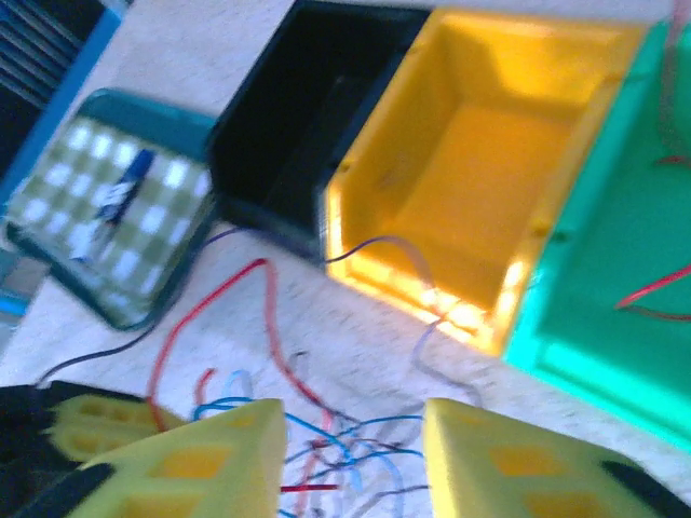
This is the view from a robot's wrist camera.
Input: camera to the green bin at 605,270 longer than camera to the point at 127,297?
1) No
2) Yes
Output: 1) No
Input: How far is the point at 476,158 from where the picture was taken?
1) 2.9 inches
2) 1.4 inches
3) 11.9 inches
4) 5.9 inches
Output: 3) 11.9 inches
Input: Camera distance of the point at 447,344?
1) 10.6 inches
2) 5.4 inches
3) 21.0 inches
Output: 1) 10.6 inches
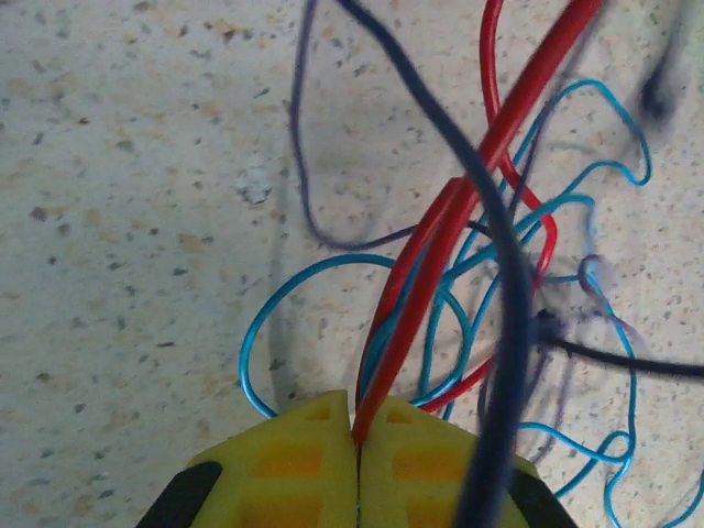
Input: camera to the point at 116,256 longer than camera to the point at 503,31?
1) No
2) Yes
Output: 1) No
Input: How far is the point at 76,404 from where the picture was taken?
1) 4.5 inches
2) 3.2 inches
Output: 2) 3.2 inches
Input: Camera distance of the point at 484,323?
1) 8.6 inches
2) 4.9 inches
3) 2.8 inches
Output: 2) 4.9 inches
